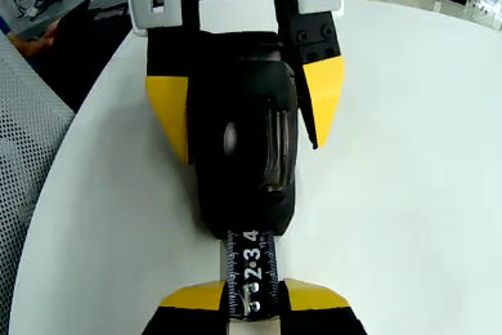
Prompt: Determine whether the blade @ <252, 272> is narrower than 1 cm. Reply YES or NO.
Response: NO.

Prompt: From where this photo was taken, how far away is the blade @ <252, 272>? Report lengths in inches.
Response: Around 4.5 in.

